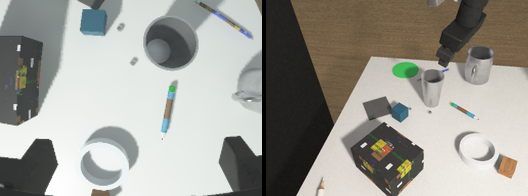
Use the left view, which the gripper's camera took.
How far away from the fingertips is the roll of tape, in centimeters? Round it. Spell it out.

Twenty-eight centimetres.

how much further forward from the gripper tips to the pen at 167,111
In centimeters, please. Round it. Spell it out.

Twenty-two centimetres.

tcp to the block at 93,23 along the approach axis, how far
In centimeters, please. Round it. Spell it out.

Twenty-two centimetres.

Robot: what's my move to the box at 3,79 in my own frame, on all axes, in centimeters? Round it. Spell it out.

Left by nineteen centimetres, up by one centimetre, forward by fifteen centimetres.

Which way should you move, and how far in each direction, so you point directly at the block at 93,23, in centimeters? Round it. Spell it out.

Left by seven centimetres, up by seven centimetres.

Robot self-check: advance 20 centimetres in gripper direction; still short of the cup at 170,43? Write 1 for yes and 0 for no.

1

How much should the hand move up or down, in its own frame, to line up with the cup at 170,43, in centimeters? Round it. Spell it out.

Up by four centimetres.

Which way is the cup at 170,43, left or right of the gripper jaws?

Right.

